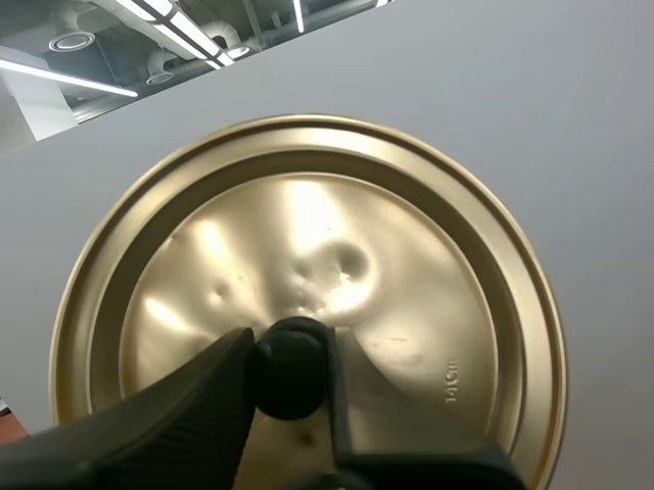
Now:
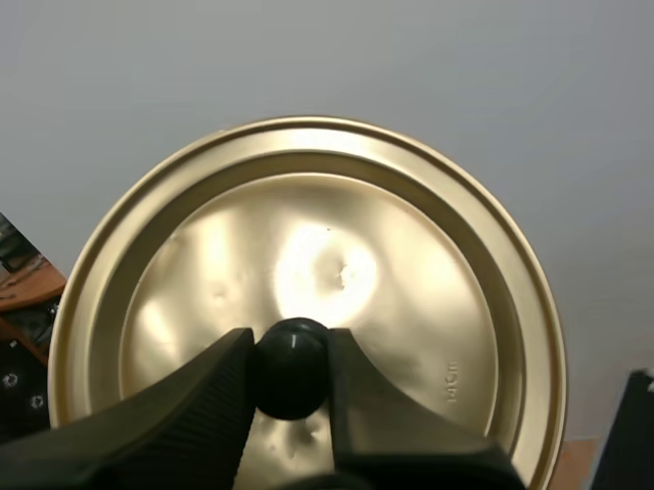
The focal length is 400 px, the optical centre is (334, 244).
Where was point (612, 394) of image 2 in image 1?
out of view
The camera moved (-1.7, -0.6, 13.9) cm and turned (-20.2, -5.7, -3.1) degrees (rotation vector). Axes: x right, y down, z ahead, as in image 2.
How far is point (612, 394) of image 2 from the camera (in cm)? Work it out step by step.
Match in image 1: out of view, so can't triangulate
Estimated depth ≈ 49.9 cm
